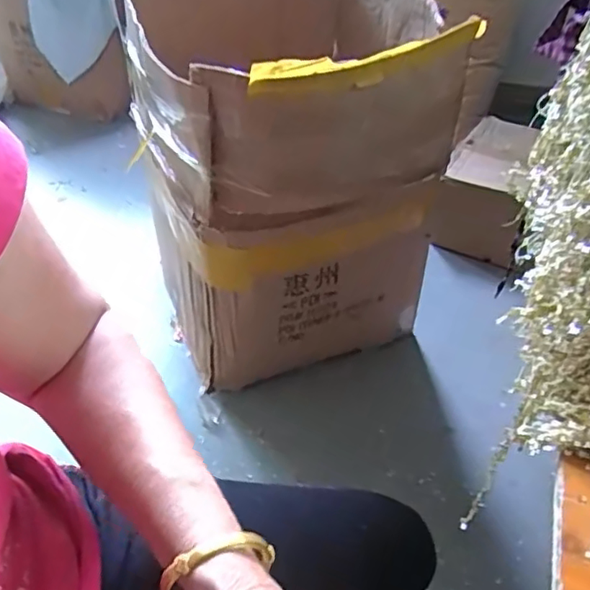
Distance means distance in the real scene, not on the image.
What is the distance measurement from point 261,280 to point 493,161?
77.5 cm

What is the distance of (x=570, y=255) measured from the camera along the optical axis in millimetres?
405

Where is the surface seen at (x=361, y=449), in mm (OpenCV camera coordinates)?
(119, 279, 1040)

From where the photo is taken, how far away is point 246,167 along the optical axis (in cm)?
78.6

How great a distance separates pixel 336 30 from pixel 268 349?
0.609 m

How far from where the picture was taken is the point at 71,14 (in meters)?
1.454

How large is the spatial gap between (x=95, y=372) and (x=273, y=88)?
0.475 metres

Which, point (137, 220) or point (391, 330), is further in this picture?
point (137, 220)

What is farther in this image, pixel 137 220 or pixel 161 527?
pixel 137 220

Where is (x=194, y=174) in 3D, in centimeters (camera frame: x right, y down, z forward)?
(-14.5, -17.3, 80.7)

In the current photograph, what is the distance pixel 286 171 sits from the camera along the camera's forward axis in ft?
2.621

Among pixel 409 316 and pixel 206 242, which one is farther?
pixel 409 316

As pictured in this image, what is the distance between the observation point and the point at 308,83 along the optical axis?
0.697m

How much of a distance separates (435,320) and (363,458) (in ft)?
1.345

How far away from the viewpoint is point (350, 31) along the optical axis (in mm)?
1051

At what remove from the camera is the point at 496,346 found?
1200 millimetres

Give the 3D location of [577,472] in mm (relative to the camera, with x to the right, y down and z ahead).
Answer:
(174, 110, 370)

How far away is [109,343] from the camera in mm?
350

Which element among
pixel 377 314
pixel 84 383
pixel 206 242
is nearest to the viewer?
pixel 84 383

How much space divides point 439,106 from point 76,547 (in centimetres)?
75.4

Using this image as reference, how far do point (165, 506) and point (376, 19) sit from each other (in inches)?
36.81

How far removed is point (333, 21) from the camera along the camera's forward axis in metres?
1.066

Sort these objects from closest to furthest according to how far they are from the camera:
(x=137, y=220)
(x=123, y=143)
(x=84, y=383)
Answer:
(x=84, y=383) → (x=137, y=220) → (x=123, y=143)
